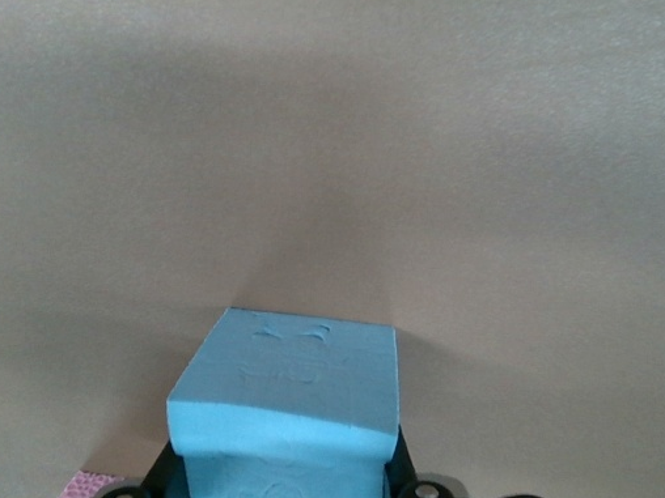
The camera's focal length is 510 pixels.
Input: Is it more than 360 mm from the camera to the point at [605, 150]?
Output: Nope.
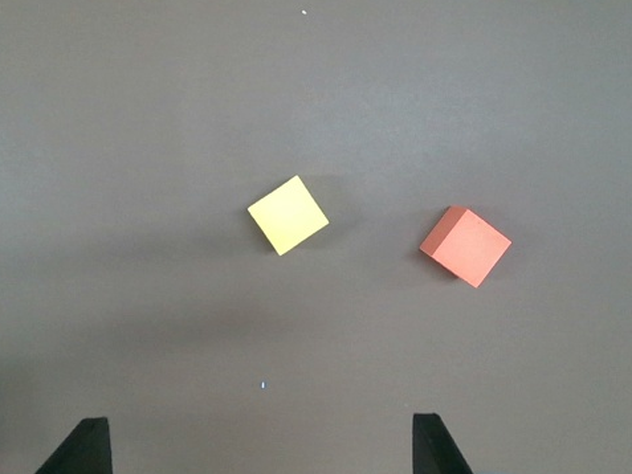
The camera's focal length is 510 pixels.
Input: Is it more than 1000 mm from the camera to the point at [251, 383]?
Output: Nope.
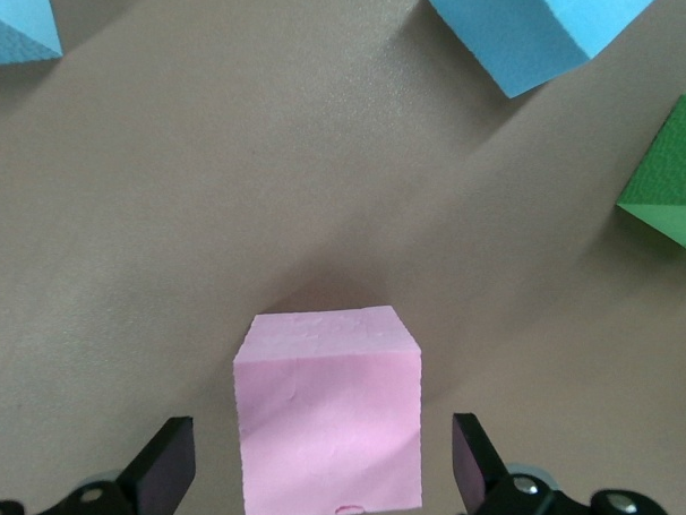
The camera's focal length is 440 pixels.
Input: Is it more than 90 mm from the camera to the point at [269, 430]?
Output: Yep.
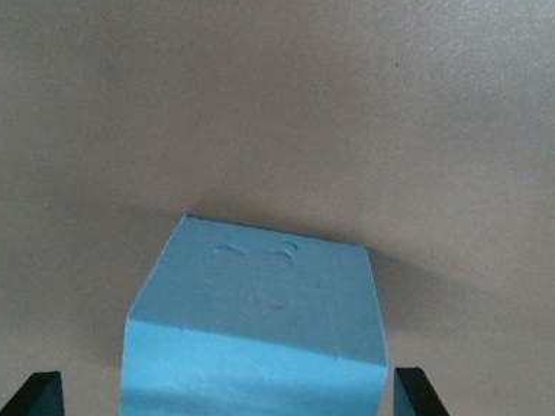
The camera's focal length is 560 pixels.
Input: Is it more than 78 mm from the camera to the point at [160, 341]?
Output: Yep.
